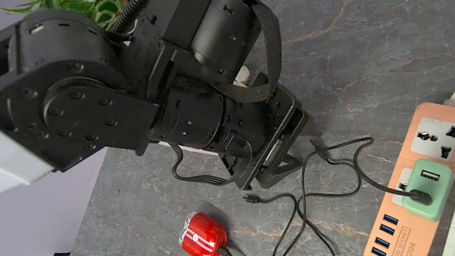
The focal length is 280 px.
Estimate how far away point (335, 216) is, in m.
0.321
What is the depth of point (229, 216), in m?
0.404
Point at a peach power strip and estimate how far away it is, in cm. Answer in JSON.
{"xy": [442, 124], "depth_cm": 25.7}
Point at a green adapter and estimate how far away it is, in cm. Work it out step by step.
Location: (430, 176)
Edges: (419, 215), (436, 162)
Apparent span = √((436 − 419)² + (215 − 162)²) = 56 px
True span ≈ 4.5 cm
Distance from the camera = focal length × true span ÷ apparent span = 280 × 4.5 ÷ 56 = 22.5 cm
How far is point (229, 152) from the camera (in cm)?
21.5
